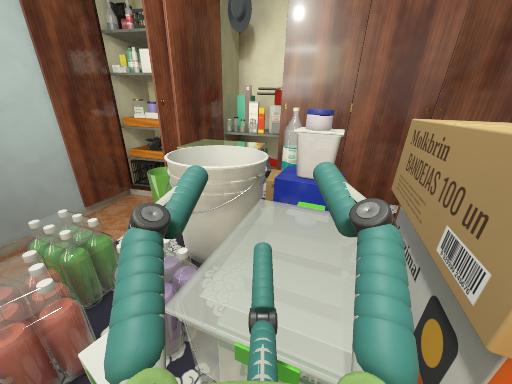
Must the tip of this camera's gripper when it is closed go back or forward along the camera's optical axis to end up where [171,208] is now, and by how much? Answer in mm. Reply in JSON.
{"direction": "back", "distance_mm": 42}

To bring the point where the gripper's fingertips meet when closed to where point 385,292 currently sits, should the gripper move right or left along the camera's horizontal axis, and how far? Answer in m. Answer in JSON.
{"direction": "right", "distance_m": 0.031}

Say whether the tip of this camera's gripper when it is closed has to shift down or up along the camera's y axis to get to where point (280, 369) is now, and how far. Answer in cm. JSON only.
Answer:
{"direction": "down", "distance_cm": 16.5}

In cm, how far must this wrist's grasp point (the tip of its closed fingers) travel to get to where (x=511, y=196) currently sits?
18.8

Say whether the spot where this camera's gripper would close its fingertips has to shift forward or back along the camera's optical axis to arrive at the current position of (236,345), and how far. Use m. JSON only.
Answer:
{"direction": "forward", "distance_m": 0.089}

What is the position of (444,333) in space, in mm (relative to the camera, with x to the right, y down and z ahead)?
(206, 155, 226)

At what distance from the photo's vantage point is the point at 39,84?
1.530 metres

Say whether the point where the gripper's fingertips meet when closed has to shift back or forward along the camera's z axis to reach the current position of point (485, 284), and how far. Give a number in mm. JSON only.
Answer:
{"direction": "forward", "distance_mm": 33}

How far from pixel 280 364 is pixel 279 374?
0.050 ft

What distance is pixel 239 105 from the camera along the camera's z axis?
208.7 cm

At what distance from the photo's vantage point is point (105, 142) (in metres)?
2.009

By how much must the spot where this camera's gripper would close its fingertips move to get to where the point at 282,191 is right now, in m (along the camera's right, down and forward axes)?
(0.096, -0.013, 0.648)

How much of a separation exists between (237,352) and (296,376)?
63mm

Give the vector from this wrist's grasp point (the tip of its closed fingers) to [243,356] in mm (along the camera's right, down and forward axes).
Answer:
(-16, 164, 91)

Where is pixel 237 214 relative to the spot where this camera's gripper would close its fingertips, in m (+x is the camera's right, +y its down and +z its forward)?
(-0.057, 0.054, 0.470)

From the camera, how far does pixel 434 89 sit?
1462 millimetres

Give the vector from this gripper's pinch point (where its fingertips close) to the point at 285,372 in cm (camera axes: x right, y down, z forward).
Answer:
(2.6, 16.7, 7.5)

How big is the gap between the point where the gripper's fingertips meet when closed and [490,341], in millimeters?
194

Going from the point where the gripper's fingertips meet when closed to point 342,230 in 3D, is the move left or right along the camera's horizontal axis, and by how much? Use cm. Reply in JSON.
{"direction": "right", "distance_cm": 3.2}
